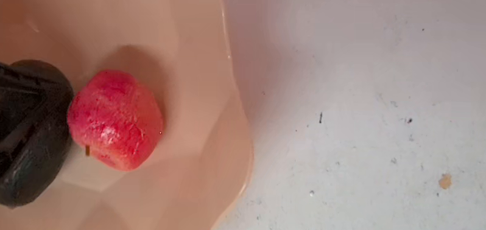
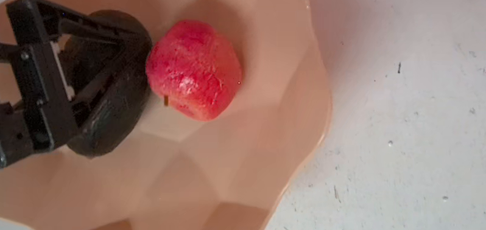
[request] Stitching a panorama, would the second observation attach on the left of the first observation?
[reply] yes
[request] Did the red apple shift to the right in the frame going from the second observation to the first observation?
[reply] no
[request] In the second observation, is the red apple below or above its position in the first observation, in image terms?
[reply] above
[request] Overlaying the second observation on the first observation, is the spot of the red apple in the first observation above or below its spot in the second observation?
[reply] below
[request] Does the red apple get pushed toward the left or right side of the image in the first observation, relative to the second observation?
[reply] left
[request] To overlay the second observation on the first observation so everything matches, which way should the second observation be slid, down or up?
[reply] down
